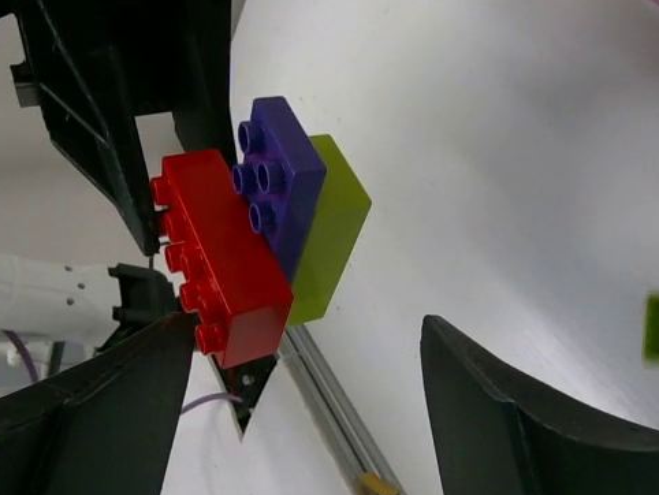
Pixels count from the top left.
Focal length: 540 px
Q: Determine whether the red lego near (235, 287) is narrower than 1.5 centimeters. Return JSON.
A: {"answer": false}
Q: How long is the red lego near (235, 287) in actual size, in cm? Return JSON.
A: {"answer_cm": 6.8}
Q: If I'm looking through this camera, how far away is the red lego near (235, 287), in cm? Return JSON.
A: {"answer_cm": 14.4}
